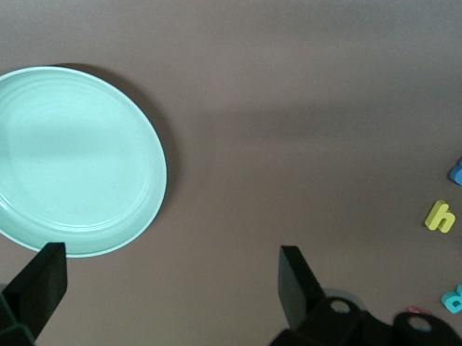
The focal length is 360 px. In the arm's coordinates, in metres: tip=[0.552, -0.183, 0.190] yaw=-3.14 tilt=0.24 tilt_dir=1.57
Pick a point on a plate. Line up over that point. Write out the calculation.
Plate: at (60, 157)
Going straight down, the gripper lands at: (185, 126)
Offset right in the picture: about -0.127 m
Offset up in the picture: about -0.030 m
Picture right, in the arm's axes = (cos(yaw), sin(yaw)) = (cos(-3.14), sin(-3.14)) = (-1.000, -0.002)
Picture up, in the arm's axes = (-sin(yaw), cos(yaw)) = (0.002, -1.000)
Move = offset right * picture right + offset up * picture up = -0.127 * (-1.000, -0.002) + (-0.030) * (0.002, -1.000) = (0.127, 0.030) m
Goal = tip + move = (0.552, -0.183) + (0.127, 0.030) = (0.679, -0.153) m
Distance to move = sqrt(0.127^2 + 0.030^2) = 0.130 m
Lined up before the move (within 0.02 m)? 0.130 >= 0.02, so no
